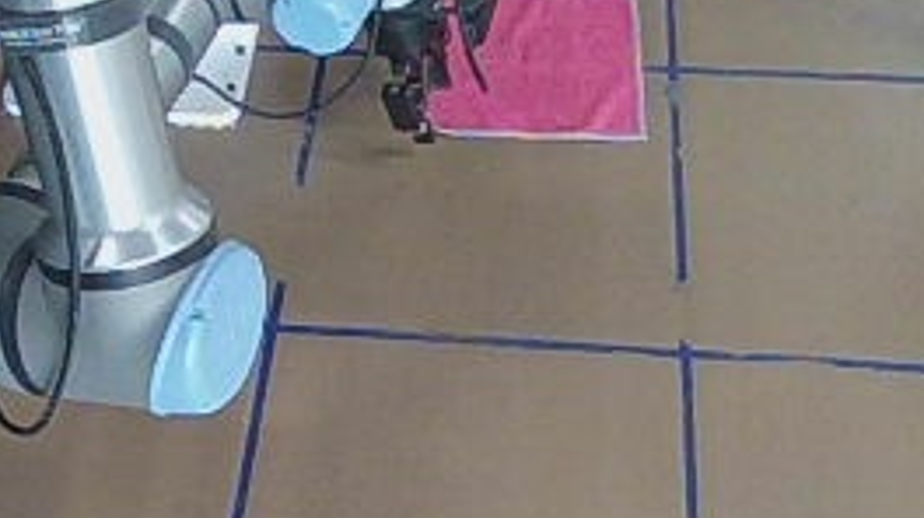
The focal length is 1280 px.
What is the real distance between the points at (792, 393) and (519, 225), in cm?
32.5
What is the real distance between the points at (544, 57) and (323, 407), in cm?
52.9
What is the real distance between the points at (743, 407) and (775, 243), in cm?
21.1
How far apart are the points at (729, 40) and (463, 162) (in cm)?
37.1
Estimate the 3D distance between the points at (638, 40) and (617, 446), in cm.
55.4
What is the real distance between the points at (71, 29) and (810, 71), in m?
0.978
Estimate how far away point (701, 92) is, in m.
1.442
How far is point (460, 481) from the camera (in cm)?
115.4
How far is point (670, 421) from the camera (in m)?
1.189
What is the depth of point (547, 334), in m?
1.249
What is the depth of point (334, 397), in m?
1.202
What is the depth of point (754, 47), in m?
1.488
